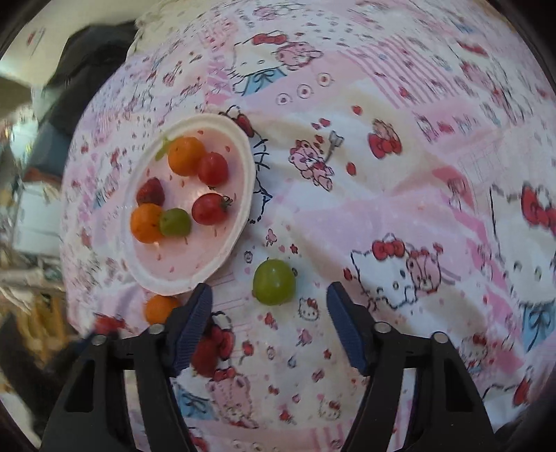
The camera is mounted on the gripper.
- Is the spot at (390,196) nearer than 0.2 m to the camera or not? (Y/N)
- Y
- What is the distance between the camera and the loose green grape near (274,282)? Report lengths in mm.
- approximately 142 mm
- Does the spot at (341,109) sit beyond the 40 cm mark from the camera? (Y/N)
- N
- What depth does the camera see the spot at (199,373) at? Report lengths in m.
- approximately 0.156 m
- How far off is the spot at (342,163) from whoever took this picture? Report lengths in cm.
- approximately 15.1 cm
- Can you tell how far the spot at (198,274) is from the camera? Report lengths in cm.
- approximately 17.7 cm
